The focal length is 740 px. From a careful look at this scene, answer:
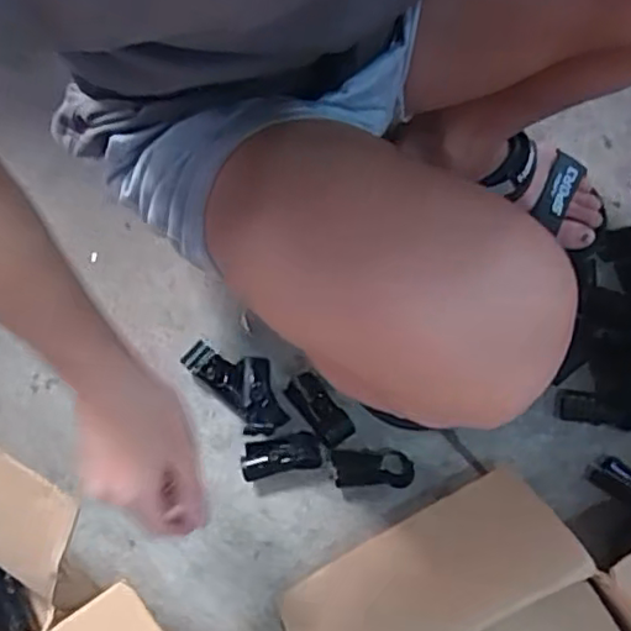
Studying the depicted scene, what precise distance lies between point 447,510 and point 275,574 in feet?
0.626

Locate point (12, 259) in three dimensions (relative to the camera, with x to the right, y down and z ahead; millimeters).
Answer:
(-196, -36, 482)

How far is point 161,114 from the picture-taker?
53.6cm

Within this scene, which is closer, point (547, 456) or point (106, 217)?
point (547, 456)

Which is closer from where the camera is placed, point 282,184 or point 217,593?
point 282,184

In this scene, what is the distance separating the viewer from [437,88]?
62.0 cm

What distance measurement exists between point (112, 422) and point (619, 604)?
0.452m

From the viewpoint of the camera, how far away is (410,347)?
1.263ft

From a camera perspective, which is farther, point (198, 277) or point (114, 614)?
point (198, 277)

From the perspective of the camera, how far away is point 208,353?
0.793 meters

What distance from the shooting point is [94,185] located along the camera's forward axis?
860mm

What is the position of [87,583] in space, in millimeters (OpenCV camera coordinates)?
(-230, 269, 742)

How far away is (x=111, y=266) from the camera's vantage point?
0.841m

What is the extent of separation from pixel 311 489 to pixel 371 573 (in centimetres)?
12.3

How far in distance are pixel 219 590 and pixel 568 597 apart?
34.1 centimetres

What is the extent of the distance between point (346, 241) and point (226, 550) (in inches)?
18.70

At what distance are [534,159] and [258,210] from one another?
1.406 ft

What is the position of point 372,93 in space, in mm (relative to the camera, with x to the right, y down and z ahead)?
(44, -174, 582)

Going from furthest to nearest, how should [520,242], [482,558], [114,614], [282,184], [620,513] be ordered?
1. [620,513]
2. [482,558]
3. [114,614]
4. [282,184]
5. [520,242]

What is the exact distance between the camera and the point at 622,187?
0.850m

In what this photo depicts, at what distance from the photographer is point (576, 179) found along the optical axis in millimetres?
802

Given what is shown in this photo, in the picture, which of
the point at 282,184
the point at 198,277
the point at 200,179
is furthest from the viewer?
the point at 198,277

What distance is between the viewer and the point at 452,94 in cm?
62.3
